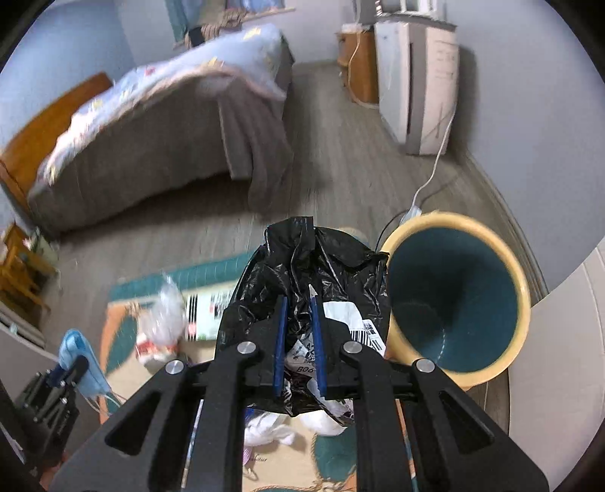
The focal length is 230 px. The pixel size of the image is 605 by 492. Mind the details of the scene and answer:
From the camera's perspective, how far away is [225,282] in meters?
0.344

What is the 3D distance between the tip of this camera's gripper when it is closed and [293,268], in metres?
0.025

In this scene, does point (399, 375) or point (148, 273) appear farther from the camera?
point (148, 273)

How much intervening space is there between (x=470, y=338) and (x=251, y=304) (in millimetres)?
435

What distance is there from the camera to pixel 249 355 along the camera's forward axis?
71 mm

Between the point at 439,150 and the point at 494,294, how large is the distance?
0.761m

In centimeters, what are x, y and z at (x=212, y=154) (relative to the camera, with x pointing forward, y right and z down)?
(64.7, -26.9, -28.8)

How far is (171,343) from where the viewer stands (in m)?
0.267

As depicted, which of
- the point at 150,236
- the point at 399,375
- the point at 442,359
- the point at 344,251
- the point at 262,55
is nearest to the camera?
the point at 399,375

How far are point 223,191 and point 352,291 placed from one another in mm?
869

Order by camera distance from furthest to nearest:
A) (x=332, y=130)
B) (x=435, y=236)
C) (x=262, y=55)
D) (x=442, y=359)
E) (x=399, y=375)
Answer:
(x=332, y=130)
(x=262, y=55)
(x=442, y=359)
(x=435, y=236)
(x=399, y=375)

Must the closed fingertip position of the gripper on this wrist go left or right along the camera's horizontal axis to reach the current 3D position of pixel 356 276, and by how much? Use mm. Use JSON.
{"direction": "right", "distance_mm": 32}

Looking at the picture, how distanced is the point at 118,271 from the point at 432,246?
105.4cm

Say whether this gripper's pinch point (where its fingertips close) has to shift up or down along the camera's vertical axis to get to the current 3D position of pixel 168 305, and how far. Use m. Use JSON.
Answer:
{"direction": "down", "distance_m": 0.048}

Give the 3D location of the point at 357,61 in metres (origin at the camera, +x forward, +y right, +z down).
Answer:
(1.009, 0.343, -1.092)

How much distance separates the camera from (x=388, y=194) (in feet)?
2.389

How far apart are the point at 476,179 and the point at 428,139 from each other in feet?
0.836

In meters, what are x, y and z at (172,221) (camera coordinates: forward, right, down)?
(0.848, -0.519, -0.109)

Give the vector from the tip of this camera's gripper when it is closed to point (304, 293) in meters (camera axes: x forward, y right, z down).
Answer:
(-0.010, 0.002, -0.013)

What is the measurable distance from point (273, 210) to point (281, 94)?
386mm

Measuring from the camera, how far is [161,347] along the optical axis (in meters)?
0.283

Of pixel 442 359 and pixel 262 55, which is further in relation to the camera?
pixel 262 55

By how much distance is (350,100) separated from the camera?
129.7 centimetres

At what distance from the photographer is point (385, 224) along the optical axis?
2.164 feet

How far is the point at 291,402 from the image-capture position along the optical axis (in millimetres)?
98

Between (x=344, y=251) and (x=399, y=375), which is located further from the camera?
(x=344, y=251)

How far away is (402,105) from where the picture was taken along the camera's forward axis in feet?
2.271
